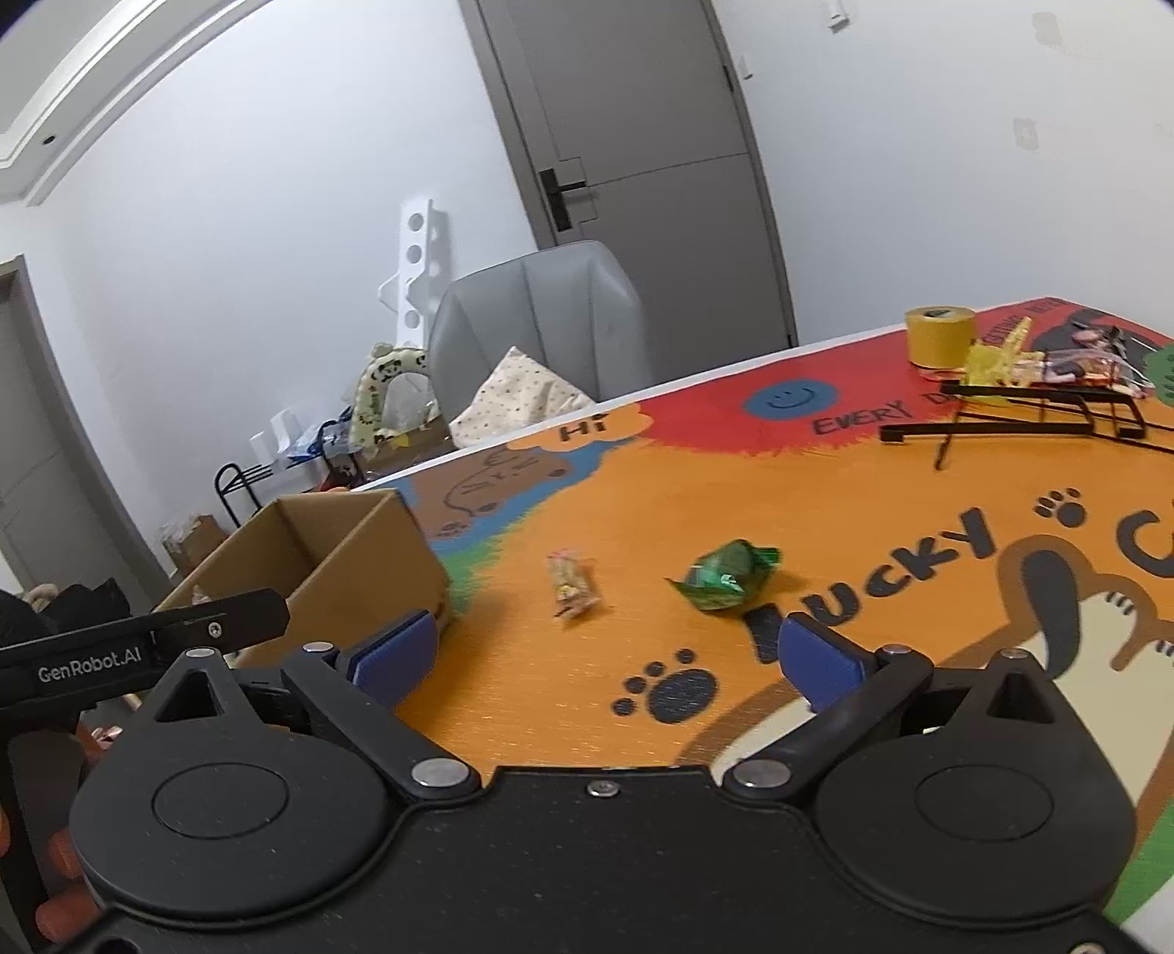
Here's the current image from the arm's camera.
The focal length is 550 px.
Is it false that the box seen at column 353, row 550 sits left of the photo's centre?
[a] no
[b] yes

[a]

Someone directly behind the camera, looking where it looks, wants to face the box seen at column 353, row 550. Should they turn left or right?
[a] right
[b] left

[b]

